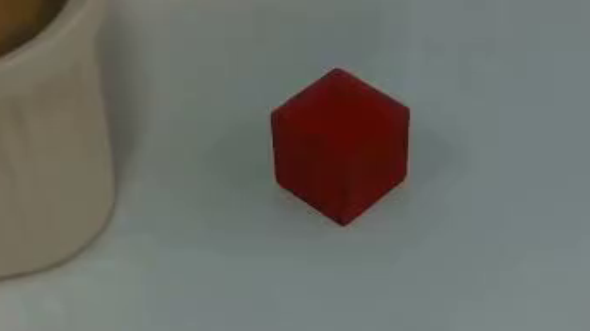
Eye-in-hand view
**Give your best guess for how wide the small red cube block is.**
about 73 mm

